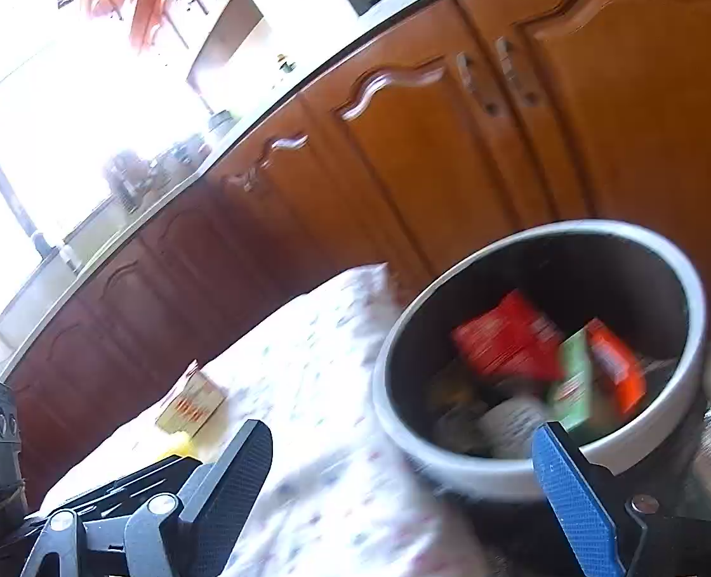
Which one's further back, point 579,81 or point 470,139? point 470,139
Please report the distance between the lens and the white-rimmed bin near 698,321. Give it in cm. around 12.2 cm
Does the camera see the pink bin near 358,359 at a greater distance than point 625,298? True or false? I can't answer that: there isn't a pink bin in the photo.
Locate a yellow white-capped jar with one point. The camera can't see the yellow white-capped jar from here.
